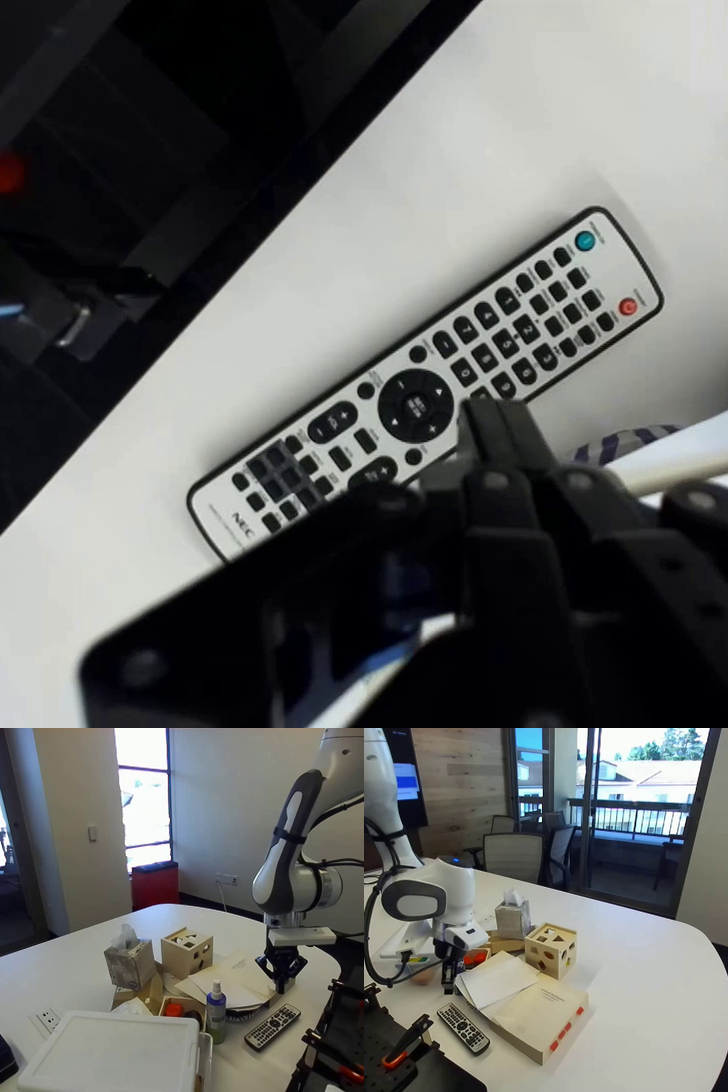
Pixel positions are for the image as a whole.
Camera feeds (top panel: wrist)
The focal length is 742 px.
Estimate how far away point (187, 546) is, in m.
0.320
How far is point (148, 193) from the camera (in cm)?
93.7
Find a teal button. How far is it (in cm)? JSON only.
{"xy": [585, 241], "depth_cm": 29.7}
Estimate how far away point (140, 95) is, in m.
0.920
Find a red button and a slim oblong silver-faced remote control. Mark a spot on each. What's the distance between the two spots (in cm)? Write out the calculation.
Red button: at (627, 307), depth ~ 30.0 cm
Slim oblong silver-faced remote control: at (422, 390), depth ~ 30.5 cm
Offset in the image plane ~ 8.9 cm
Depth offset = 30.5 - 30.0 = 0.5 cm
Total distance = sqrt(offset in the image plane**2 + depth offset**2) = sqrt(8.9**2 + 0.5**2) = 8.9 cm
